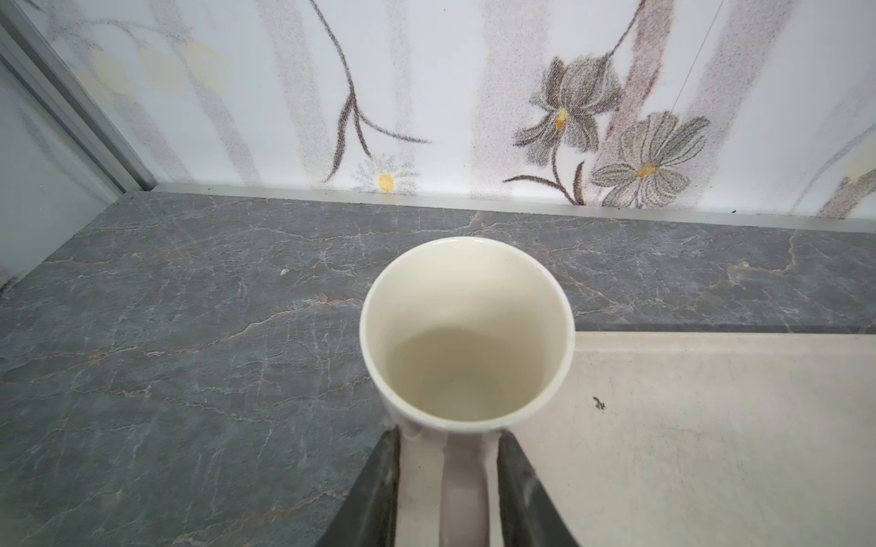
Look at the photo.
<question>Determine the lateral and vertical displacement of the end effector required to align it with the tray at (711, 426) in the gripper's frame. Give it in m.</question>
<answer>Right 0.155 meters, down 0.069 meters.</answer>
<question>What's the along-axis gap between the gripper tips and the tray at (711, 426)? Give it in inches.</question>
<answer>2.3 inches.</answer>
